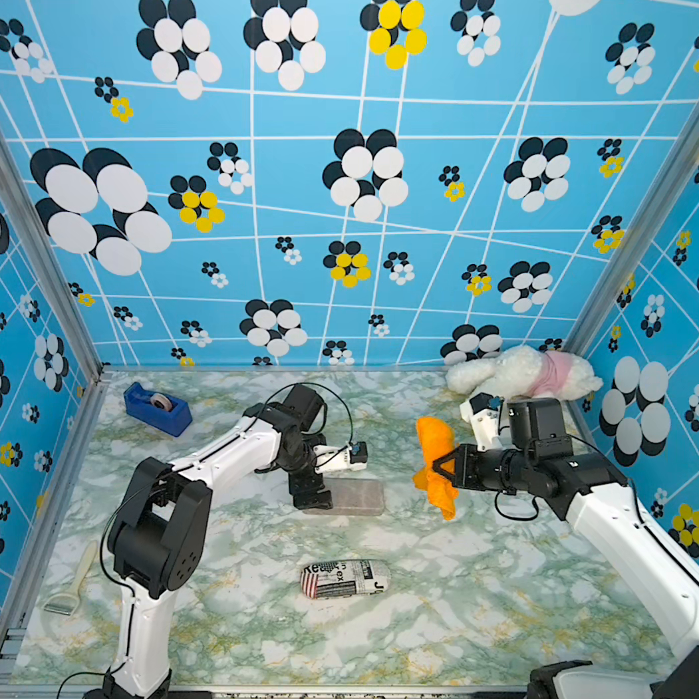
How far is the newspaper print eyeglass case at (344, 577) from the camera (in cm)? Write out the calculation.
Actual size: about 15.5 cm
Edges: (301, 582), (388, 572)
Size in the image = sqrt((388 - 301)^2 + (582 - 572)^2) = 88 px
Focal length: about 490 px
Depth = focal length * actual size / size in the image = 490 * 15.5 / 88 = 86.3 cm
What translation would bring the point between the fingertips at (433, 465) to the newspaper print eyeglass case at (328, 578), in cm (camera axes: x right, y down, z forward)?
-17.3, 20.2, 4.2
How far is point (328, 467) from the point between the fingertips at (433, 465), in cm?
17.5
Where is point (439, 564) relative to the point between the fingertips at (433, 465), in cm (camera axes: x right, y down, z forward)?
3.6, 19.4, 9.1
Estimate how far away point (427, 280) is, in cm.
108.9
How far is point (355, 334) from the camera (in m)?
1.200
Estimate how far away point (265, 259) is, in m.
1.044
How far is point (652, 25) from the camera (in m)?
0.734
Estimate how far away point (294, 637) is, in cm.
83.1
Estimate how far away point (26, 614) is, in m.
0.872
